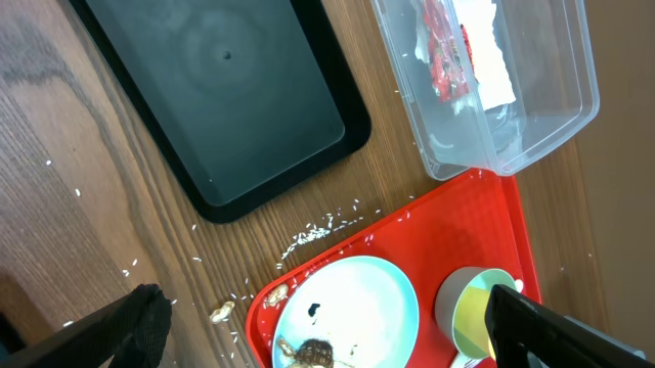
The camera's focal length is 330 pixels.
Getting the TCP in line with the light blue plate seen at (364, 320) takes 4.4 cm right and 24.5 cm down.
The left-right offset of the black tray seen at (230, 70) with respect to the end effector is 9.2 cm left.
In the pointing direction, the distance still to close between the jaws and the black tray seen at (230, 70) is 26.1 cm.
Measured at the fingertips, my distance to the red tray seen at (457, 229) is 39.8 cm.
